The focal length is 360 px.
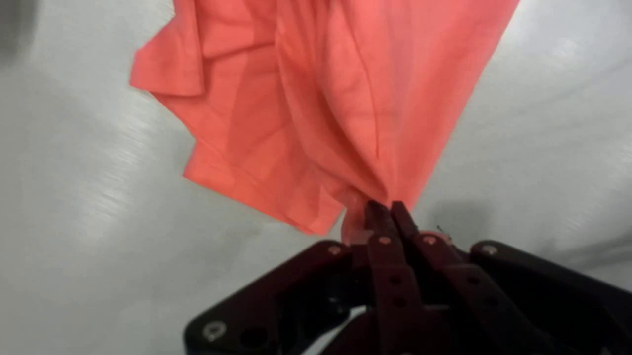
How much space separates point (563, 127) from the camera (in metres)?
0.33

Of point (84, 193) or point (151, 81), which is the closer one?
point (151, 81)

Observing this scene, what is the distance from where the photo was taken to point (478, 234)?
35.7 centimetres

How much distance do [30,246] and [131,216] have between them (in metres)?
0.10

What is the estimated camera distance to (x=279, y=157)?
316 mm

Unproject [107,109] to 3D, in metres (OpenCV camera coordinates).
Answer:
(-0.179, -0.060, 0.309)

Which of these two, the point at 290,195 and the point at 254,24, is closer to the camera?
the point at 254,24

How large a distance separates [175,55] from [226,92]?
4.6 cm

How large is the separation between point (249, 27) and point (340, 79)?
0.14 metres

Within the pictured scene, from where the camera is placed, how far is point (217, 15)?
27.0 cm

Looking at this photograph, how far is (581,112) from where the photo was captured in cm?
32.4

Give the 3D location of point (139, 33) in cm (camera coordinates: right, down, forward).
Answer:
(-14.4, -11.7, 29.3)

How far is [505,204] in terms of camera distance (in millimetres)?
349

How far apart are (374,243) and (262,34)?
0.705ft

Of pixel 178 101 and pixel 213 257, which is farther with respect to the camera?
pixel 213 257

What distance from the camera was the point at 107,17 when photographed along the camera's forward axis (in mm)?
289

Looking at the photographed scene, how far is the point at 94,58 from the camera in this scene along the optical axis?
0.976ft

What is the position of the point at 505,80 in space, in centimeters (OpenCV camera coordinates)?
(16.2, -8.5, 31.3)

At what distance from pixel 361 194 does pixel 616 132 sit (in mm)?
307

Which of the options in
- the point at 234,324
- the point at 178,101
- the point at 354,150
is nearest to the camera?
the point at 234,324

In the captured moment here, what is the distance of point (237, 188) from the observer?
1.063 feet

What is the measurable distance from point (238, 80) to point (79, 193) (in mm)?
182

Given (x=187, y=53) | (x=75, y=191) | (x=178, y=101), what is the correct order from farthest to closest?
(x=75, y=191)
(x=178, y=101)
(x=187, y=53)
